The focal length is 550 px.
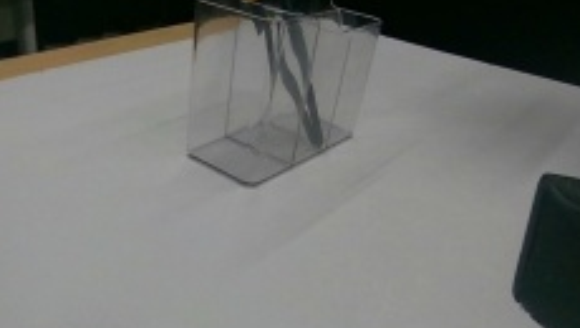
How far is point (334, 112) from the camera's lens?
1.265ft

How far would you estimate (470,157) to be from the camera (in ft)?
1.413

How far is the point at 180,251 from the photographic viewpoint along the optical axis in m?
0.273

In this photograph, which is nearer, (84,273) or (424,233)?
(84,273)

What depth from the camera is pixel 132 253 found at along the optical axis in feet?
0.870

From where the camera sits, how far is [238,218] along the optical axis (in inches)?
12.15

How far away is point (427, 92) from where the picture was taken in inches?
21.63

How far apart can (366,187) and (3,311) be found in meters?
0.231

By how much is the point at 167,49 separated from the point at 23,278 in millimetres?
370

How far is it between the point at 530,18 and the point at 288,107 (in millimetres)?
668

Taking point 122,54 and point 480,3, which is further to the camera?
point 480,3

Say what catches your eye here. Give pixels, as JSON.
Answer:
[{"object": "clear plastic holder", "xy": [283, 76]}]

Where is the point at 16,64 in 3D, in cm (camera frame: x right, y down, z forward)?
(-27.3, -10.1, 52.5)

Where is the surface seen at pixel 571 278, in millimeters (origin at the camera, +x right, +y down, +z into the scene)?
(39, 17, 83)

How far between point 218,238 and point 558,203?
0.221m

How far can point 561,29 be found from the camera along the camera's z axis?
85.1 cm

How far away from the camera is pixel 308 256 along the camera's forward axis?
0.288 meters

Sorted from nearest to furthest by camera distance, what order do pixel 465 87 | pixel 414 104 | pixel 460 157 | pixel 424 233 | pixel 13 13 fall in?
pixel 424 233, pixel 460 157, pixel 414 104, pixel 465 87, pixel 13 13
